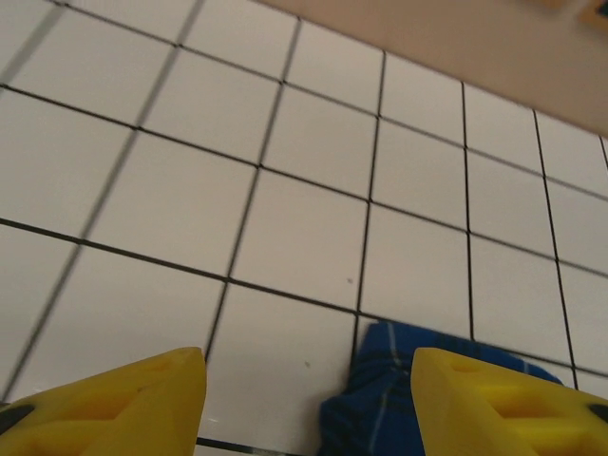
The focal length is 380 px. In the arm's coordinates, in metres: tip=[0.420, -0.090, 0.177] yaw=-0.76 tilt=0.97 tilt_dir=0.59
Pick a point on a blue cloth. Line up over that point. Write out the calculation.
Blue cloth: pixel (368, 420)
Where the gripper would land: (226, 399)
Gap right in the image ~ 0.085 m
Gap up in the image ~ -0.011 m
Image right, in the arm's axes = (cos(yaw), sin(yaw)) = (cos(-0.76), sin(-0.76)) = (0.725, -0.689)
Image up, in the arm's axes = (-sin(yaw), cos(yaw)) = (0.689, 0.725)
Move = gap right * image right + gap up * image up = 0.085 * (0.725, -0.689) + (-0.011) * (0.689, 0.725) = (0.054, -0.067) m
Target = tip + move = (0.420, -0.090) + (0.054, -0.067) = (0.474, -0.157) m
Length of the move = sqrt(0.054**2 + (-0.067)**2) = 0.086 m
Lined up already (within 0.02 m)? 0.086 >= 0.02, so no
